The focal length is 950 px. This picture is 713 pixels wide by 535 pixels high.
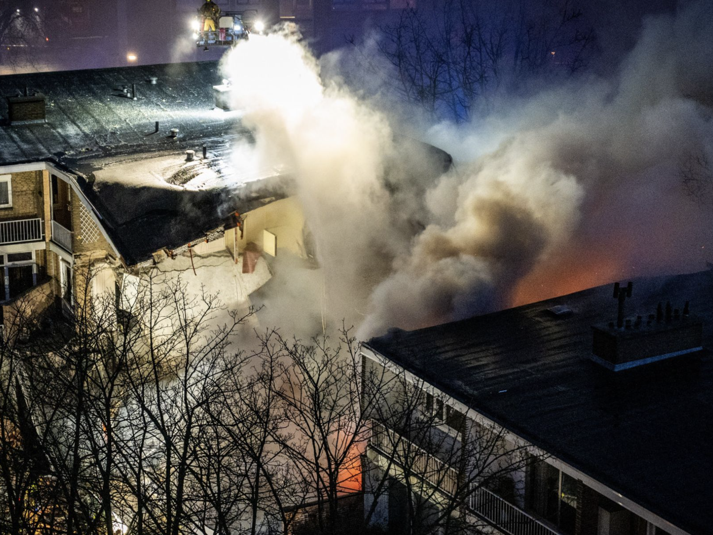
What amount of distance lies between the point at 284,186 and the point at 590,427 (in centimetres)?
1166

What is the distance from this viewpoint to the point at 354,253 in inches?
982

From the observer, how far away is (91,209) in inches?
874

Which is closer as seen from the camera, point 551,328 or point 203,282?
point 551,328

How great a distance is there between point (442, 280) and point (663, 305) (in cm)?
550

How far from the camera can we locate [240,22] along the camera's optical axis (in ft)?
94.7

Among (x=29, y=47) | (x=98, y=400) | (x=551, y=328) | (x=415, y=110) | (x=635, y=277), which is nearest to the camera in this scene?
(x=98, y=400)

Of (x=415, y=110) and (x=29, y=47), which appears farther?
(x=29, y=47)

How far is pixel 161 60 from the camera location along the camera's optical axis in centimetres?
5654

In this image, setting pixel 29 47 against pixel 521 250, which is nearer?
pixel 521 250

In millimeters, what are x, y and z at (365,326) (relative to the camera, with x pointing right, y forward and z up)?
(209, 22657, -1410)

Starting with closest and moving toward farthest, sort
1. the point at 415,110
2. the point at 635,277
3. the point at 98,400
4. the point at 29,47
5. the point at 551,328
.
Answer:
1. the point at 98,400
2. the point at 551,328
3. the point at 635,277
4. the point at 415,110
5. the point at 29,47

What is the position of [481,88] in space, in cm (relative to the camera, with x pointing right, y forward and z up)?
(547, 4135, 781)

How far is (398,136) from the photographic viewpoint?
26.8m

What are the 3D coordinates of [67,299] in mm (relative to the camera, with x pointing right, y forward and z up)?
(-7881, 25800, -866)

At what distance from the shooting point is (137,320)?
19.0 meters

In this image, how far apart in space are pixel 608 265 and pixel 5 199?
1632 cm

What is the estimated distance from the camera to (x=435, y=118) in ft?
135

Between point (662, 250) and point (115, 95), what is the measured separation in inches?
661

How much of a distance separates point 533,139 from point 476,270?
5.49 meters

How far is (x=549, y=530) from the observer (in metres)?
15.4

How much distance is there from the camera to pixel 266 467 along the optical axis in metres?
19.1

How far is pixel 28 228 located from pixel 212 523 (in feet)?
34.6
